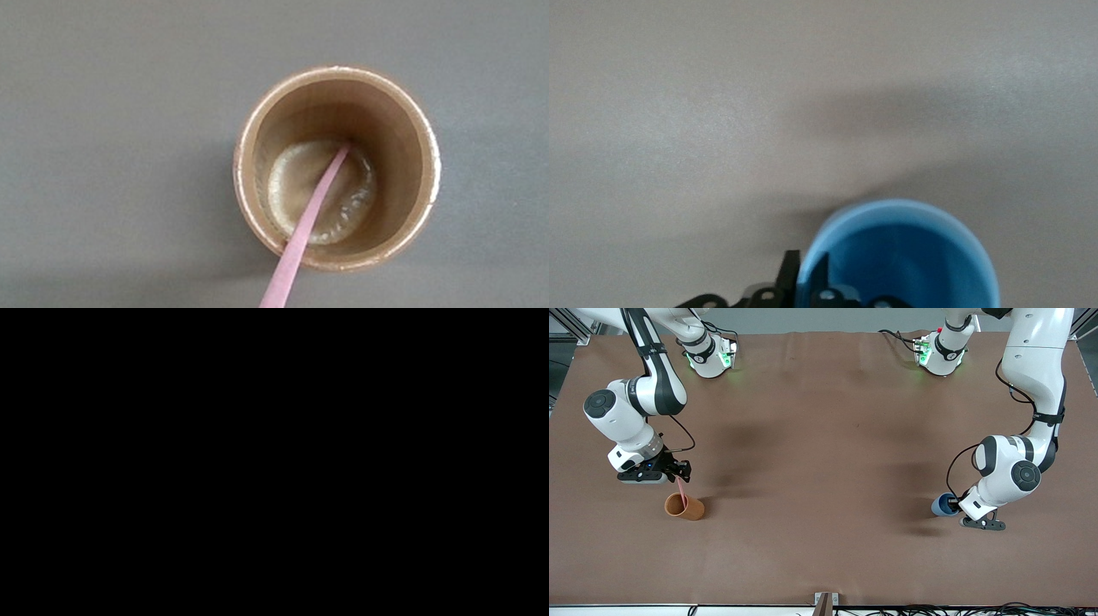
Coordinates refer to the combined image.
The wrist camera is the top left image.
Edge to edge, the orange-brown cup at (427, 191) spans 2.9 inches.
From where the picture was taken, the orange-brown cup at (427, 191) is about 8.0 inches away.
